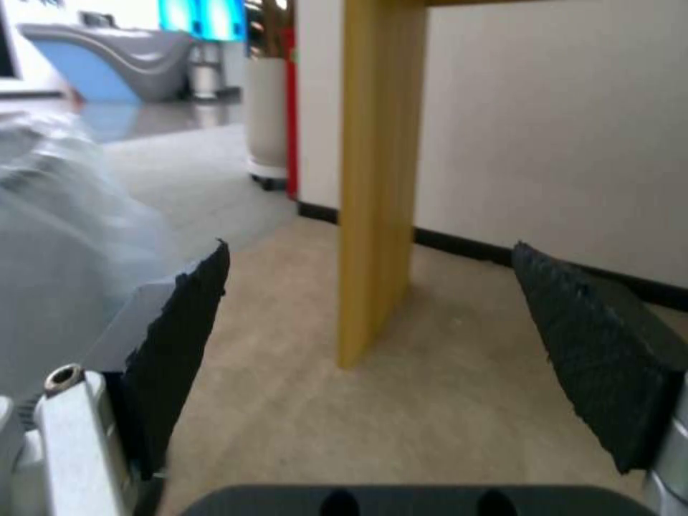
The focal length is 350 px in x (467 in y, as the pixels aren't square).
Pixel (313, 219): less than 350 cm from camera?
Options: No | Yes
Yes
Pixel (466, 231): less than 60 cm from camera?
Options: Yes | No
No
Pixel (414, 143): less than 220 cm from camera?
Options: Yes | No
Yes
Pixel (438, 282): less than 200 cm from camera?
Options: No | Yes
Yes
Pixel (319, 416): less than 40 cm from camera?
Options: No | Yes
No
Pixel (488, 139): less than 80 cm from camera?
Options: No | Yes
No
